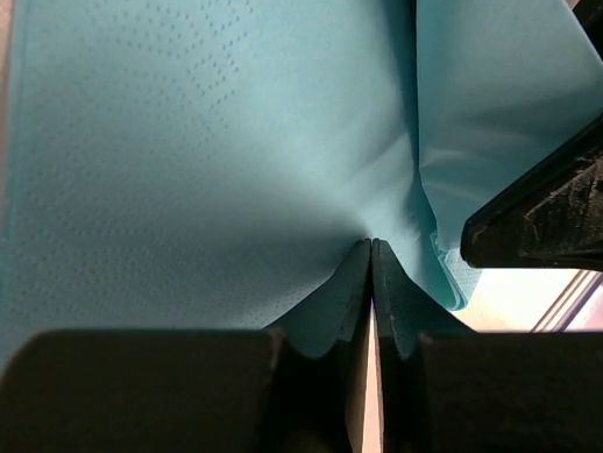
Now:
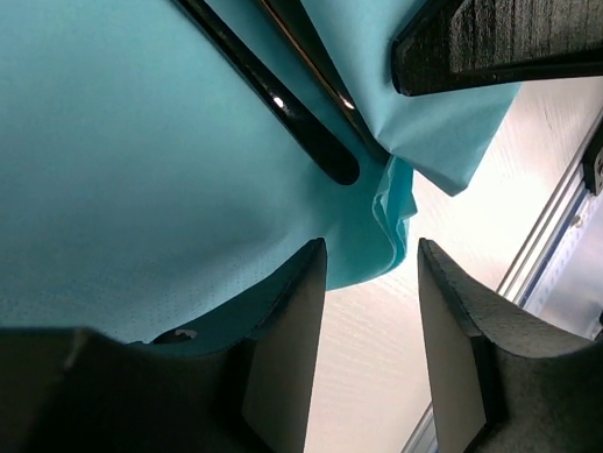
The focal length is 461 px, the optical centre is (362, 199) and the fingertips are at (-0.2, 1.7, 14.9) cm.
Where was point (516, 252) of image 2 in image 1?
[552, 302]
